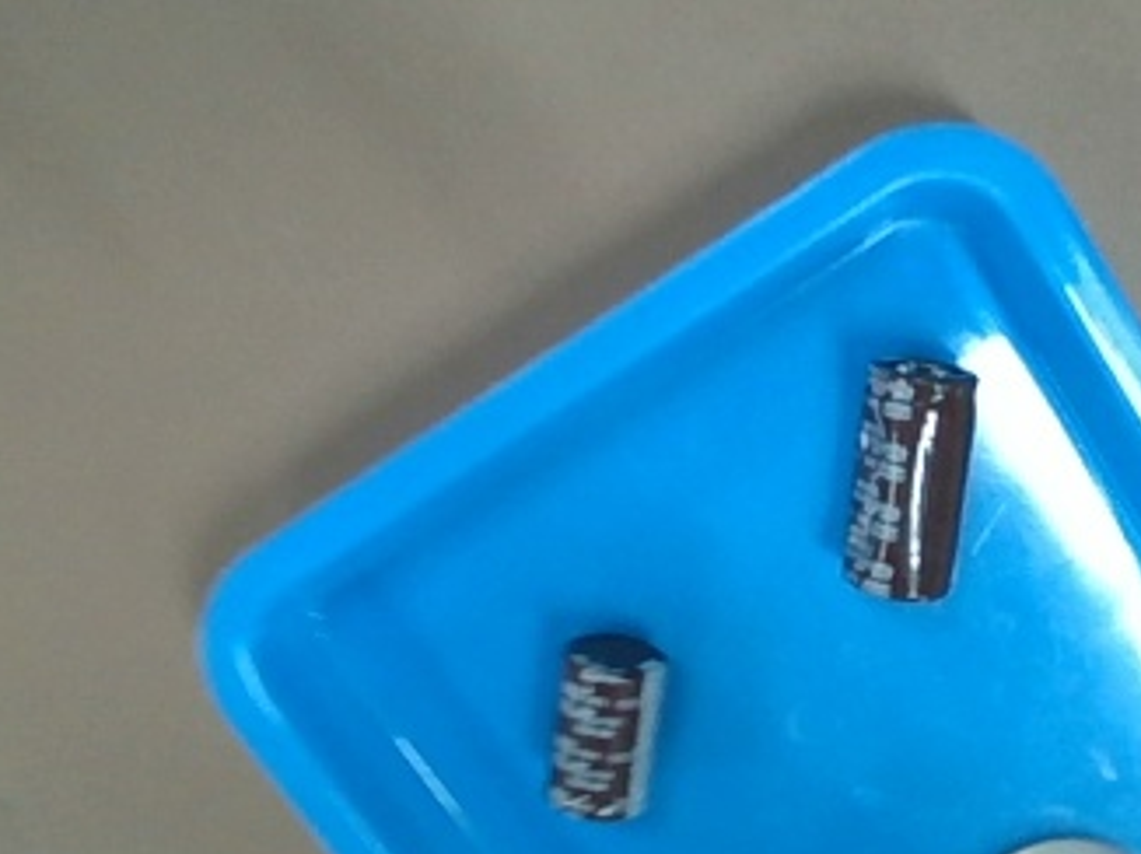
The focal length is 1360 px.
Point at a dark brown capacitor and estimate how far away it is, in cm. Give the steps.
Pixel: (915, 425)
Opposite edges: (896, 600), (925, 361)
Size in the image = √((925 − 896)² + (600 − 361)²) = 241 px
Physical size ≈ 6.4 cm
Distance = focal length × physical size / size in the image = 1360 × 6.4 / 241 = 36.1 cm
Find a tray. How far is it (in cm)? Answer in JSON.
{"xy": [1118, 680], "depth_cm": 39.6}
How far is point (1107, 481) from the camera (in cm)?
38.0
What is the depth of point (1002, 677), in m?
0.40
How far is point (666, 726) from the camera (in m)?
0.40
